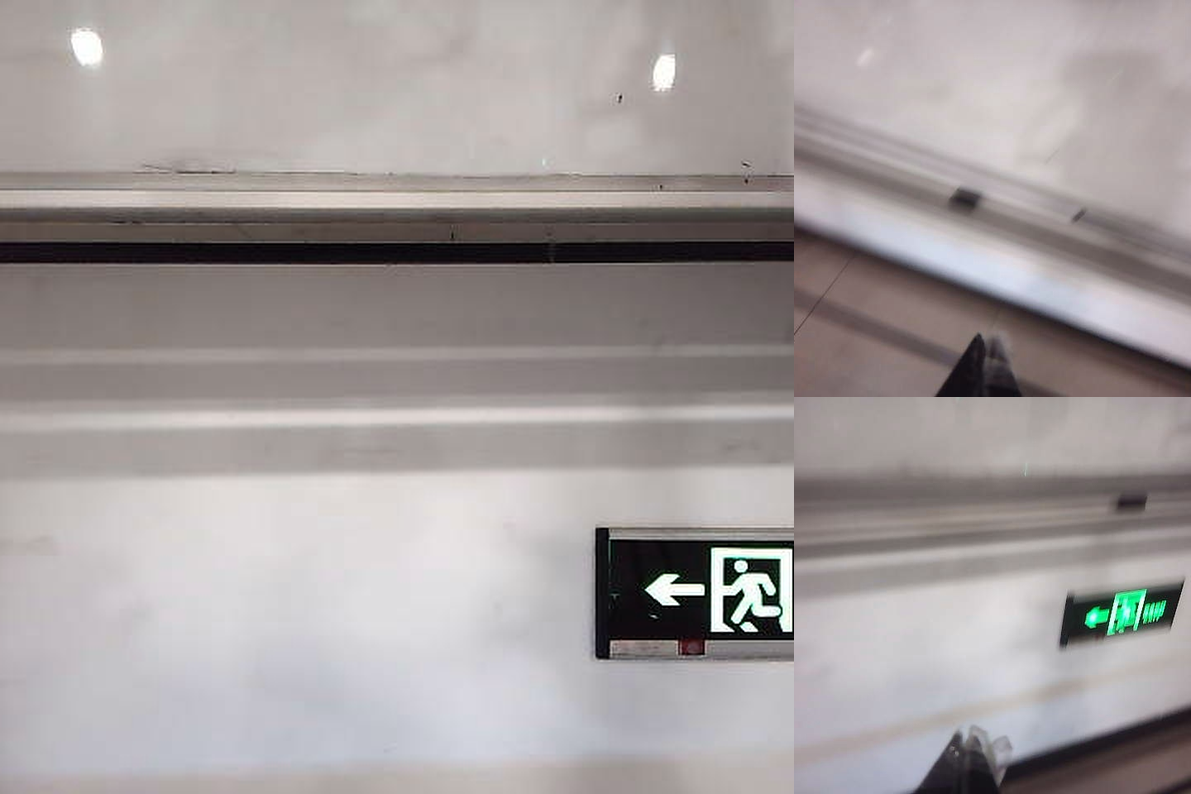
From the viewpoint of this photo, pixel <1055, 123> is 38.0 cm away.
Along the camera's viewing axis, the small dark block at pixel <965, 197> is 50.2 cm out.
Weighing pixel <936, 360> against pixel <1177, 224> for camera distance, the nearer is pixel <1177, 224>.
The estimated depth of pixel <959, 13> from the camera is 33.3 cm.
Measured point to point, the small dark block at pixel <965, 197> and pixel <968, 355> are 41.6 cm apart.
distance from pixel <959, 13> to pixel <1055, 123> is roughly 13.5 cm
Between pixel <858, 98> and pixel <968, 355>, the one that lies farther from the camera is pixel <858, 98>.
